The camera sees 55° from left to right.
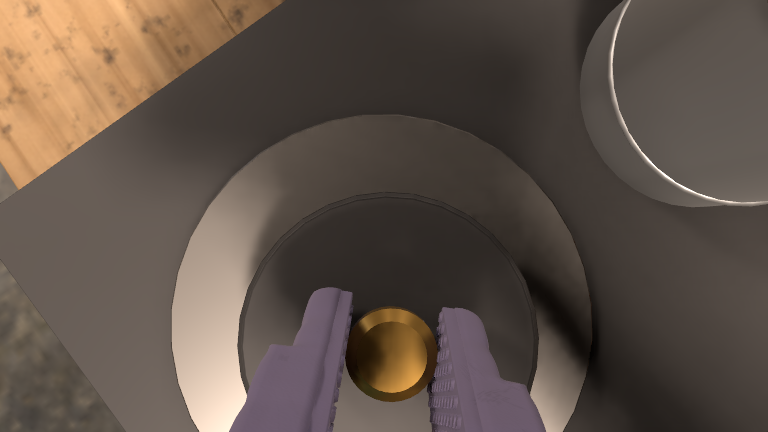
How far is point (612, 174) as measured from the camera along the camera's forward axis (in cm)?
25.2

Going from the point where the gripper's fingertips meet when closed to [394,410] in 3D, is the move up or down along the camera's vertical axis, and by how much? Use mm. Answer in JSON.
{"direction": "down", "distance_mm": 22}

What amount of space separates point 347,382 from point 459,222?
57 mm

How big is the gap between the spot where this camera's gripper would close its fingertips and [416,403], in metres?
0.022

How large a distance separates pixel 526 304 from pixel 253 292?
3.12 inches

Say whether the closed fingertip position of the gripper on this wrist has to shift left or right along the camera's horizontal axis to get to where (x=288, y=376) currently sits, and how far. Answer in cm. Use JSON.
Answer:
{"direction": "left", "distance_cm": 2.0}

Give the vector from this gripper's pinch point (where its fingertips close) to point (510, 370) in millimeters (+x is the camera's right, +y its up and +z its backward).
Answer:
(35, -11, -8)

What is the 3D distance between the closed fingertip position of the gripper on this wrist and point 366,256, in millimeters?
25

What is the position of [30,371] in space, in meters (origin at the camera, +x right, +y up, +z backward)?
(-0.587, -0.258, -1.220)

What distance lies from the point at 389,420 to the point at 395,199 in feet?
0.210

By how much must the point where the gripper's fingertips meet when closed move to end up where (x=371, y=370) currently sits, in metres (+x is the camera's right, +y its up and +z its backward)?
(-0.005, -0.005, 0.019)

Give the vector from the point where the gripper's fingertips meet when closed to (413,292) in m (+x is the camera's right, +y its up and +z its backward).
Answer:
(0.007, 0.012, -0.008)

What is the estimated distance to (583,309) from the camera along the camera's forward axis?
245 mm

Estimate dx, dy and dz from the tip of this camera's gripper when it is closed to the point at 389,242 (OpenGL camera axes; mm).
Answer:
(0, 27, -8)

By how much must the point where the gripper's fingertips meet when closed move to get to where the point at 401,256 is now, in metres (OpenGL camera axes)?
(0.003, 0.023, -0.008)

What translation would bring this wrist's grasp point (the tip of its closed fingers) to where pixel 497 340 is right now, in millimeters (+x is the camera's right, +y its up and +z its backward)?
(31, -2, -8)

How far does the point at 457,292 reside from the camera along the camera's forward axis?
214 mm

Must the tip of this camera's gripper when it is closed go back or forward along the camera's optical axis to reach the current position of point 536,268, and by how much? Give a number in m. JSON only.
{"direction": "forward", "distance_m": 0.039}

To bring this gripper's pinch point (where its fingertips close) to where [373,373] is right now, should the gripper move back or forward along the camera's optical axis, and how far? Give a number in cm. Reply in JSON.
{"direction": "back", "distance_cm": 1.9}

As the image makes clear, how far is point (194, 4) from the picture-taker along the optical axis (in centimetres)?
46.5
